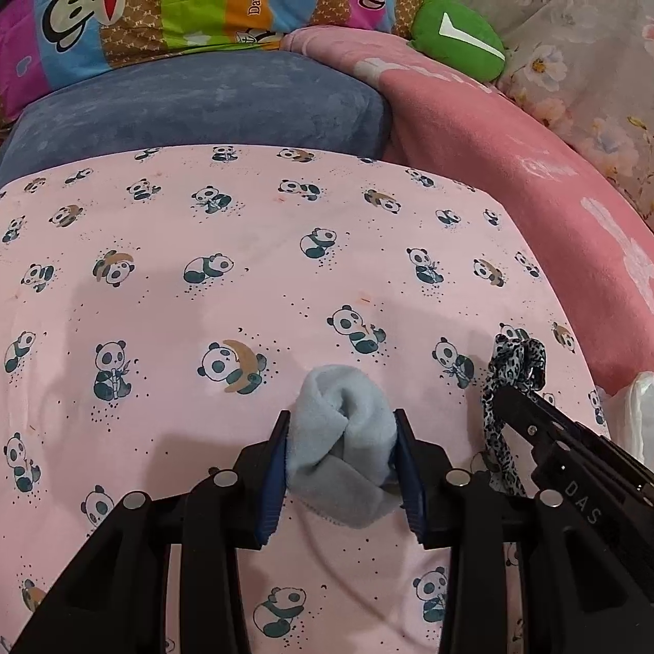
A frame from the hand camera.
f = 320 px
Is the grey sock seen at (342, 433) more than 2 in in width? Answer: No.
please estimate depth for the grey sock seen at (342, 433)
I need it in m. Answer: 0.095 m.
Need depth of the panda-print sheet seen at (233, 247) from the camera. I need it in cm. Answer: 19.6 cm.
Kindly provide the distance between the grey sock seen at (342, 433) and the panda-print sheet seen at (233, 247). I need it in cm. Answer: 15.3 cm.
